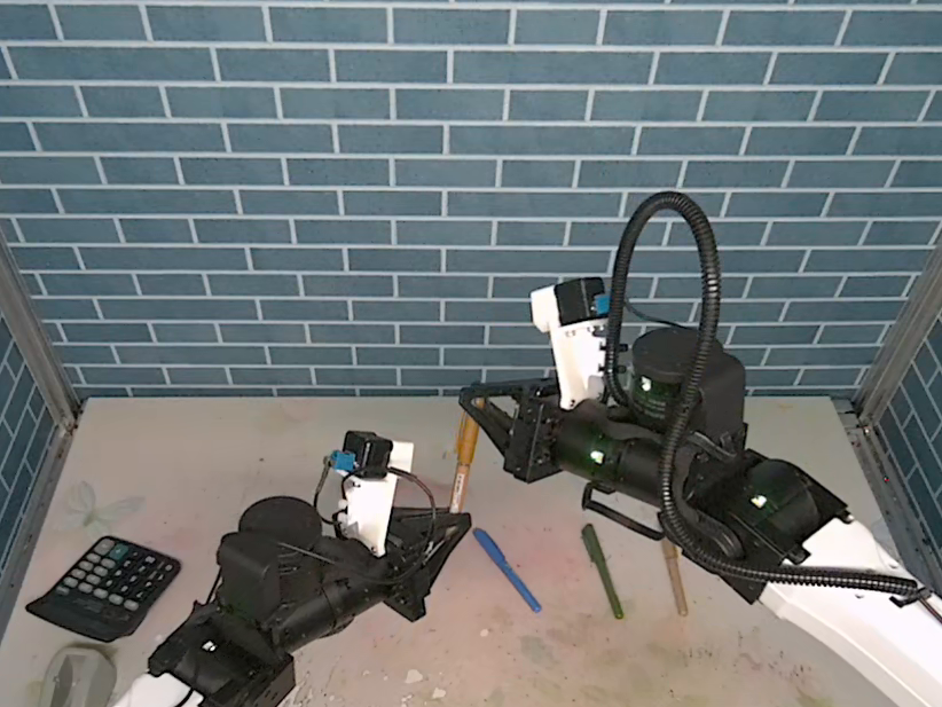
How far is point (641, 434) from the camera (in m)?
0.556
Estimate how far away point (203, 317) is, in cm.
115.1
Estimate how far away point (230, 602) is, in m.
0.588
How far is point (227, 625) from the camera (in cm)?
60.8
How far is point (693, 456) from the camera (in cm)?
52.0
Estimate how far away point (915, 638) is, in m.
0.471
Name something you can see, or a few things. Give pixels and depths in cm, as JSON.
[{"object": "blue pen cap", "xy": [487, 543], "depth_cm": 107.8}, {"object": "green pen", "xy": [612, 589], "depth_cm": 103.5}, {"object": "black calculator", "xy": [108, 592], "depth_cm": 100.6}]
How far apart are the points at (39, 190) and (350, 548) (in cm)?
66.4
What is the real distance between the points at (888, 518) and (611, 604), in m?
0.430
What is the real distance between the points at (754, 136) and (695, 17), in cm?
16.3
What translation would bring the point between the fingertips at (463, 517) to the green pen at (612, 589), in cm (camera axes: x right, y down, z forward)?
19.2, 10.2, 30.1
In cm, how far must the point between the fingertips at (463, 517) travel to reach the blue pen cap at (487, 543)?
35.1
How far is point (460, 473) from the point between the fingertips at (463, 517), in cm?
4.5
